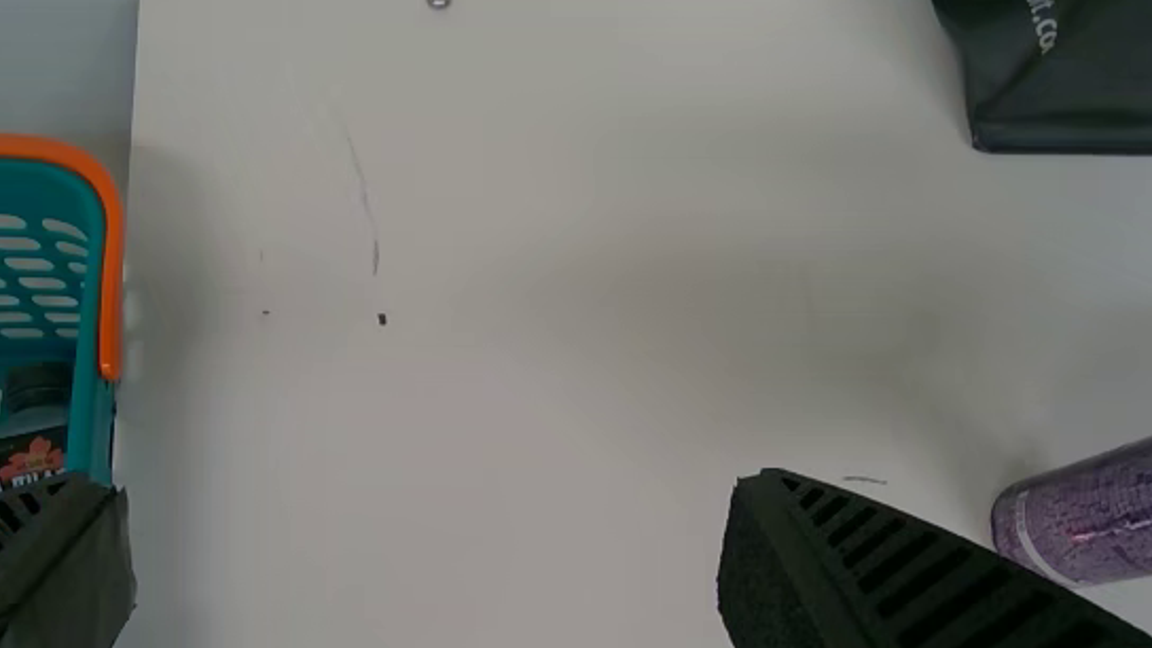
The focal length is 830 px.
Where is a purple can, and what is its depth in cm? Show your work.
Location: (1078, 524)
Edges: (1072, 466), (1095, 583)
Span in the image = √((1095 − 1072)² + (583 − 466)²) = 119 px
Real span ≈ 5.5 cm
Distance = focal length × real span ÷ span in the image = 830 × 5.5 ÷ 119 = 38.4 cm
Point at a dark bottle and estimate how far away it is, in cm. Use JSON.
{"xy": [24, 450], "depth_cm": 45.0}
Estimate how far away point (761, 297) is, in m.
0.445
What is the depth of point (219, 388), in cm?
39.8
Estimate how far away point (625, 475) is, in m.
0.406
